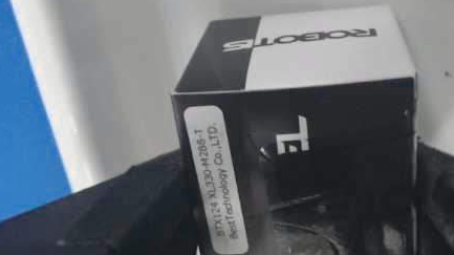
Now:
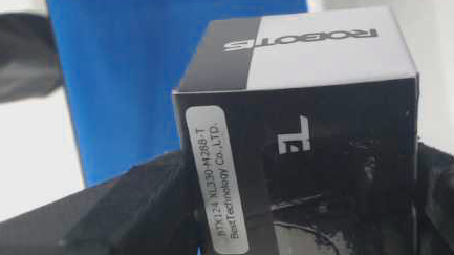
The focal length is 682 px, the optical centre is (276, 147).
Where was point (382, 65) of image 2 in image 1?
moved
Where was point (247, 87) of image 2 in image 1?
moved
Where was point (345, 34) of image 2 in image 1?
moved
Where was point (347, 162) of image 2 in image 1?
moved
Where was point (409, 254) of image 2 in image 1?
moved
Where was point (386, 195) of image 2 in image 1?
moved
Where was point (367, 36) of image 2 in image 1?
moved
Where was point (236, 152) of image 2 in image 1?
moved
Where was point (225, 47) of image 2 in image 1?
moved
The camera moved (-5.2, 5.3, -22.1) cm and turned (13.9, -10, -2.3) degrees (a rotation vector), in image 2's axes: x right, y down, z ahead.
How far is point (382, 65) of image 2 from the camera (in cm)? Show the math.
Same point in image 1: it moved, so can't triangulate
Estimated depth ≈ 13.4 cm
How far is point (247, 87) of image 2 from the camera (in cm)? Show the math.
Same point in image 1: it moved, so can't triangulate
Estimated depth ≈ 13.1 cm
